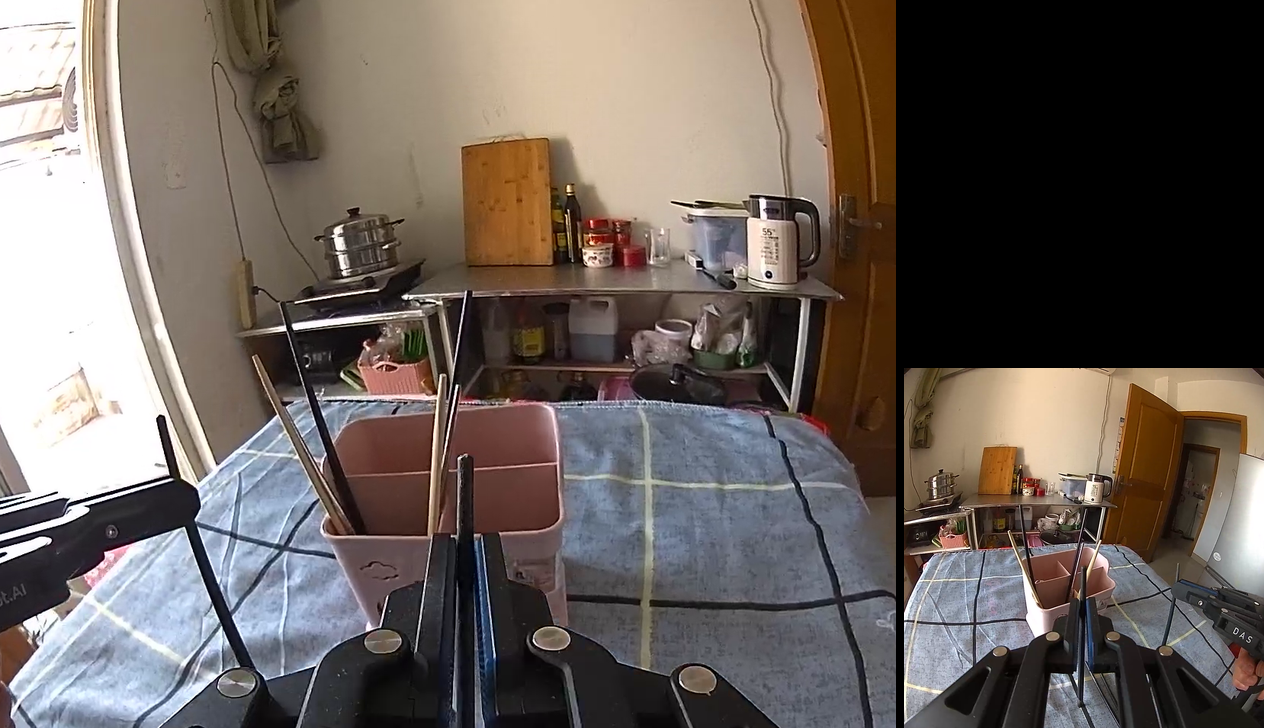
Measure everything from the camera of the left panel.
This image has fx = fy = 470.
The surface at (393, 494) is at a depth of 291mm.
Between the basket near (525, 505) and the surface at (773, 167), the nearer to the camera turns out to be the basket near (525, 505).
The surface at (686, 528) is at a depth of 339mm.
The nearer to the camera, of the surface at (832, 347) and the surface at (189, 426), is the surface at (832, 347).
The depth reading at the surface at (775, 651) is 210mm.
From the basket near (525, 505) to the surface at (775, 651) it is 205mm.
